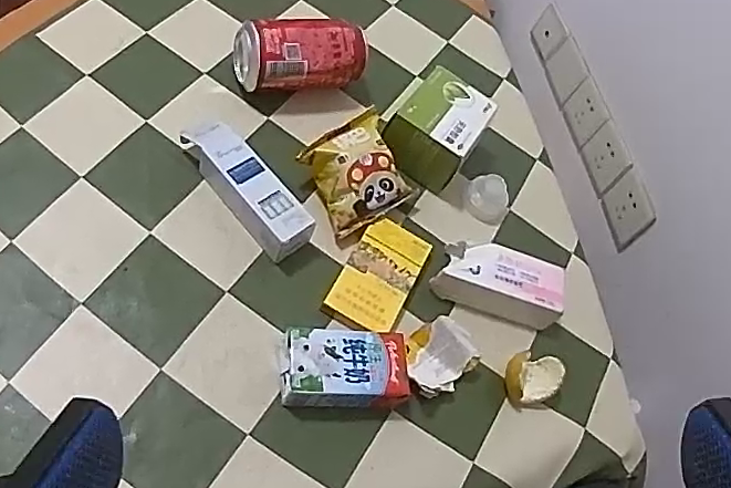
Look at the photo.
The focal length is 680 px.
Judging by the image, how wide do you think the yellow snack bag at pixel (353,170) is? Round it.
Answer: Probably around 7 cm.
distance camera the yellow snack bag at pixel (353,170)
Round it.
Answer: Its depth is about 55 cm.
Give the 3D distance separating the yellow snack bag at pixel (353,170) and the white carton at pixel (261,200). Round it.
Answer: It comes to 8 cm.
